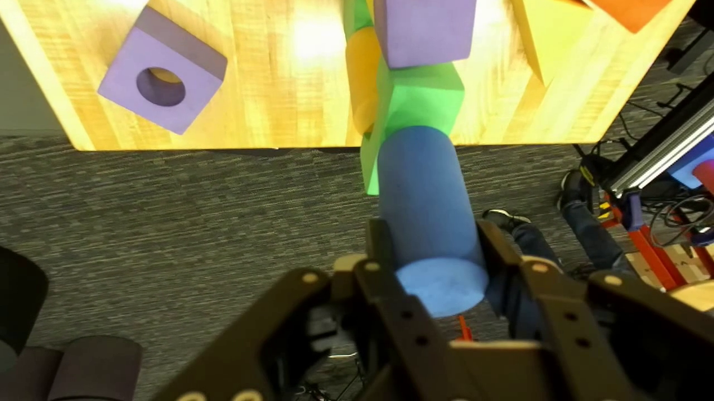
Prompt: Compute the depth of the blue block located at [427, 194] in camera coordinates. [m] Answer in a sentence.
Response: Seen from the camera, the blue block located at [427, 194] lies at a depth of 0.17 m.

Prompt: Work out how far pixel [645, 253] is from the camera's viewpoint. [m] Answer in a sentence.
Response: The image puts pixel [645, 253] at a depth of 2.09 m.

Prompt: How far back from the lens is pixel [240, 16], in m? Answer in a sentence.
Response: The z-distance from the camera to pixel [240, 16] is 0.35 m.

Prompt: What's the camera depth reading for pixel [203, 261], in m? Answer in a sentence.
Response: From the viewpoint of this photo, pixel [203, 261] is 2.58 m away.

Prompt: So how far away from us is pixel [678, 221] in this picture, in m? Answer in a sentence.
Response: The camera sees pixel [678, 221] at a depth of 0.85 m.

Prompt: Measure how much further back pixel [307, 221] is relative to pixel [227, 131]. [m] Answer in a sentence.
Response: With pixel [227, 131] set to zero depth, pixel [307, 221] sits at 1.92 m.

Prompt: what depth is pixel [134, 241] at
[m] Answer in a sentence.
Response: The z-distance from the camera to pixel [134, 241] is 2.37 m.

